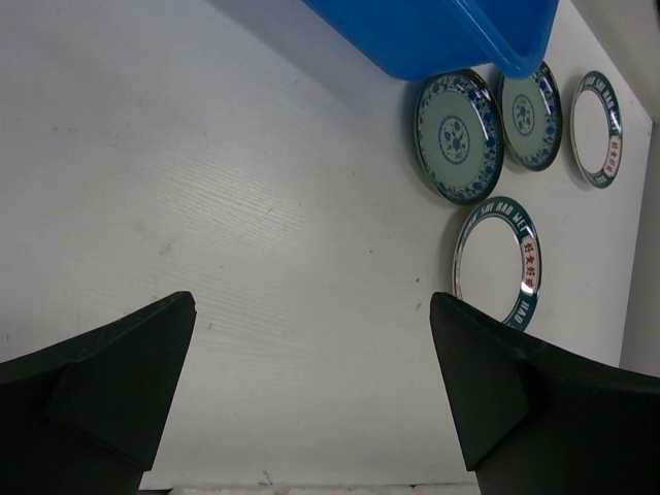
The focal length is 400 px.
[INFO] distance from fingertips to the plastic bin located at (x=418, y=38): 25 cm
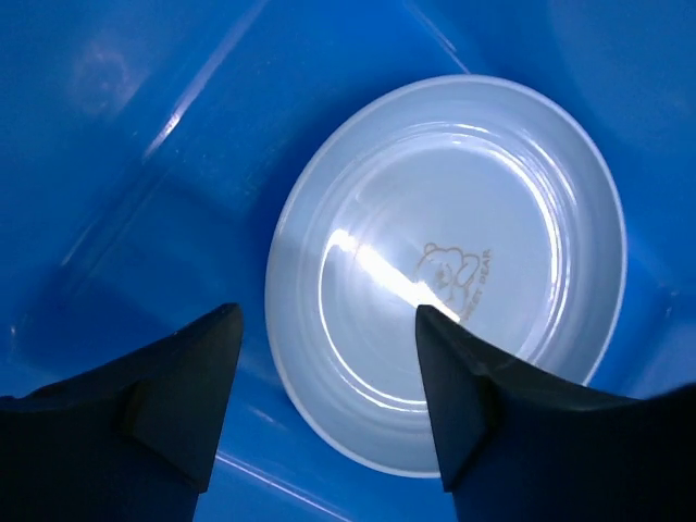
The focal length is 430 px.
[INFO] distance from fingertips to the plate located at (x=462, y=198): 9 cm
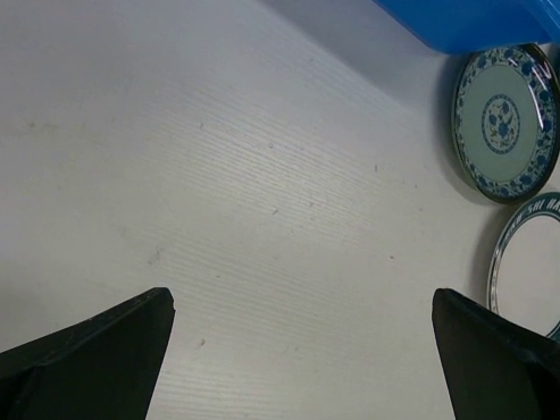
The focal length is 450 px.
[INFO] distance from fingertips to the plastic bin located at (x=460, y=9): 23 cm
